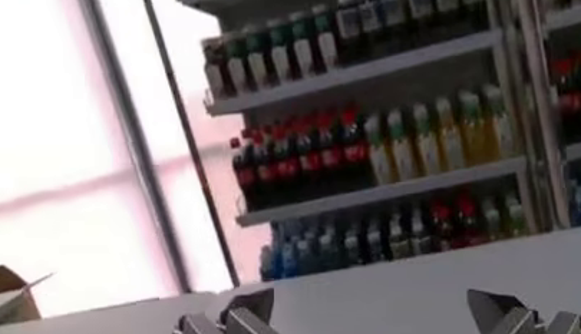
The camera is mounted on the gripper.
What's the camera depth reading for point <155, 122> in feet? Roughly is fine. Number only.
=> 7
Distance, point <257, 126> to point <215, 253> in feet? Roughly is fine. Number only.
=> 3
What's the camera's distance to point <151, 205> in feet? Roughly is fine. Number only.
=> 7
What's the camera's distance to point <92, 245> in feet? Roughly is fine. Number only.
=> 8
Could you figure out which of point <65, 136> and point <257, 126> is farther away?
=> point <65, 136>
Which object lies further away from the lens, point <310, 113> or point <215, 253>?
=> point <215, 253>
